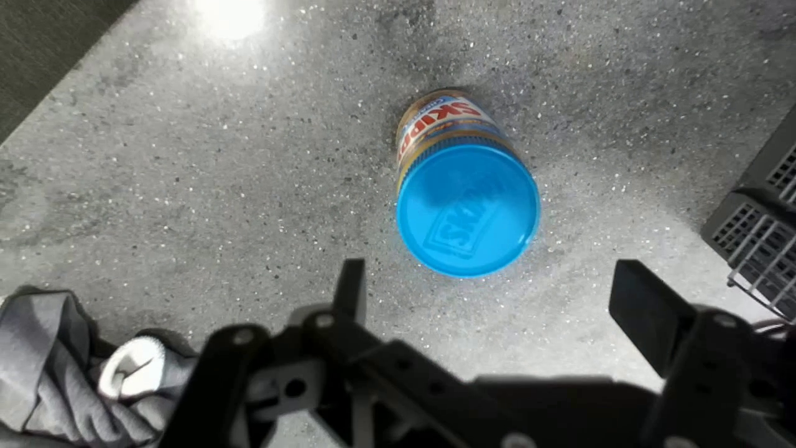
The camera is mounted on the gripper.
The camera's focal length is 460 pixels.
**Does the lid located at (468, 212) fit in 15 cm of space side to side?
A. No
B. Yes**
B

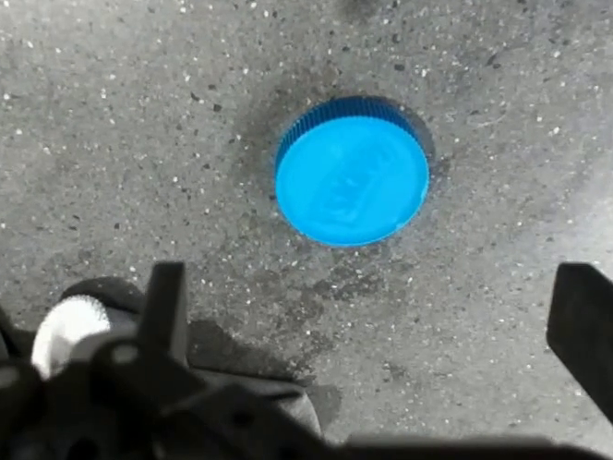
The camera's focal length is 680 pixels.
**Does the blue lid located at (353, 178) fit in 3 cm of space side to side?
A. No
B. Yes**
A

